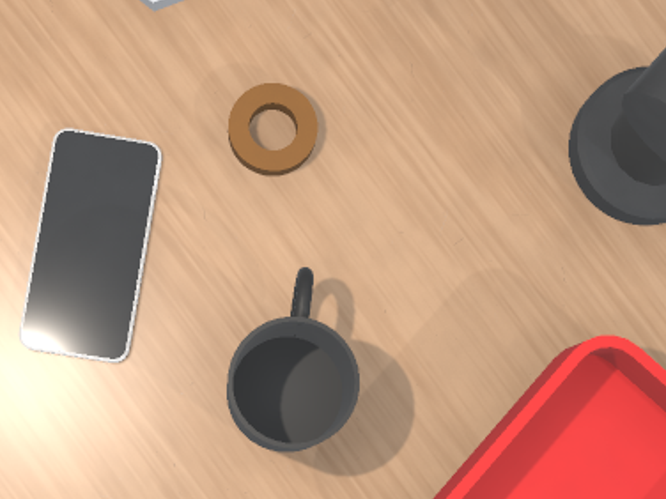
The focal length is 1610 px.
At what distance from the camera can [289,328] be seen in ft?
3.32

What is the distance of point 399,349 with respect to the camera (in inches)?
42.39

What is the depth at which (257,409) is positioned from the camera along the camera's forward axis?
1060 millimetres

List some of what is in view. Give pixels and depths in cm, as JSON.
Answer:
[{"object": "mug", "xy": [293, 379], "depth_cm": 106.5}]

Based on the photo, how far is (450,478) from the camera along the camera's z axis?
1063mm

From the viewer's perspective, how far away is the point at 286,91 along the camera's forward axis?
1.08 metres

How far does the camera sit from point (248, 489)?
105.6 centimetres

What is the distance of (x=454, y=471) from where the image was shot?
1.07 m
